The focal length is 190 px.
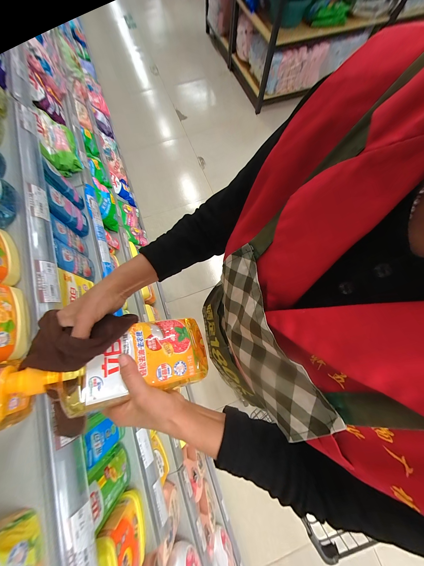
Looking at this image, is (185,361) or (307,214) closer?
(307,214)

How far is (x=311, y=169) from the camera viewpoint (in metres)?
0.184

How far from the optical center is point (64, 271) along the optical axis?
1.715 ft

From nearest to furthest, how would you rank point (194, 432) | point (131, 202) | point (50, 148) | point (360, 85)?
point (360, 85), point (194, 432), point (50, 148), point (131, 202)

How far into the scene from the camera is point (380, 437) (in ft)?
0.462

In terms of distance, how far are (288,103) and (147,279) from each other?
8.705 ft

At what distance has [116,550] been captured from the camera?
0.371 meters

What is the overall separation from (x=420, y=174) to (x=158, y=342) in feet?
1.003

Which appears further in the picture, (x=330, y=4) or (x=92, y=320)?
(x=330, y=4)

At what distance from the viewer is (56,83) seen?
2.874 feet

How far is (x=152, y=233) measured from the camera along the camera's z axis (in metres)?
1.607

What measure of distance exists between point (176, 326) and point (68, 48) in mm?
2154

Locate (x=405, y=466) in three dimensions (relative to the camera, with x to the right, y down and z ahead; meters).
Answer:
(0.131, 0.124, 0.129)

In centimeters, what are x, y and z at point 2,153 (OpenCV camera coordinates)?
(-49.7, -30.7, 45.1)

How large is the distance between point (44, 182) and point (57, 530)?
2.495ft

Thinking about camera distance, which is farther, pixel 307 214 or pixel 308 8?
pixel 308 8

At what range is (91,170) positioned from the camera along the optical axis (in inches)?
40.53

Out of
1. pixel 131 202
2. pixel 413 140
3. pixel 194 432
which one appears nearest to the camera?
pixel 413 140

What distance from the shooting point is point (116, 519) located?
41.2 cm

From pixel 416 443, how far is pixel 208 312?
379 millimetres

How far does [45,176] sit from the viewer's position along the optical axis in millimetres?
573

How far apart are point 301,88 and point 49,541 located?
2.943m

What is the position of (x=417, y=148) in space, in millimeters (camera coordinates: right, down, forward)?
(130, -85, 120)
